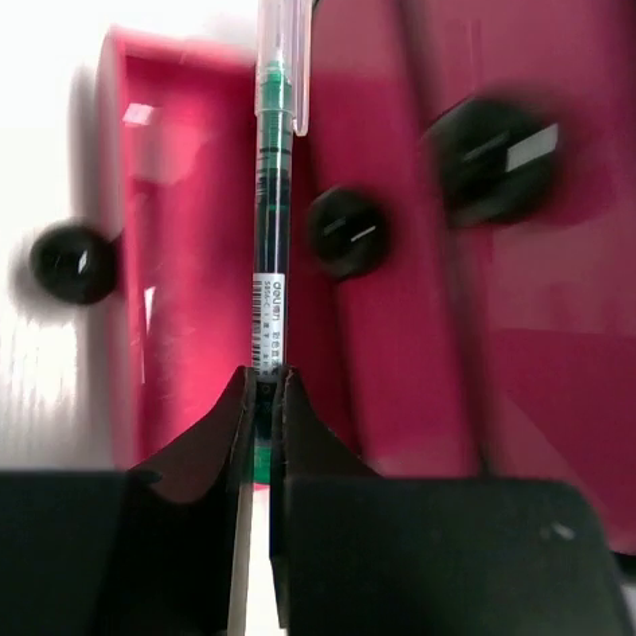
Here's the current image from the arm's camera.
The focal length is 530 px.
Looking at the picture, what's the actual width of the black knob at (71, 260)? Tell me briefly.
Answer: Best guess: 2.8 cm.
